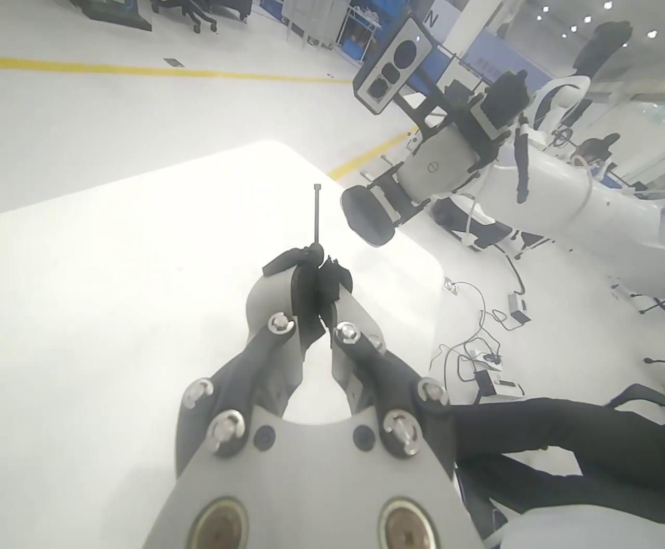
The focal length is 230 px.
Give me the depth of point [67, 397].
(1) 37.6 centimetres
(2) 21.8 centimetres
(2)
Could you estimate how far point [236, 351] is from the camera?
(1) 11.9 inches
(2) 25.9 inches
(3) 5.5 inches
(1)
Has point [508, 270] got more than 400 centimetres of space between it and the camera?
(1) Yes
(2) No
(2)
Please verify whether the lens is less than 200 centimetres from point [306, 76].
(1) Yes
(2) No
(2)
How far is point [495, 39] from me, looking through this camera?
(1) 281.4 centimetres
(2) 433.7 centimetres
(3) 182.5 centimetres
(2)
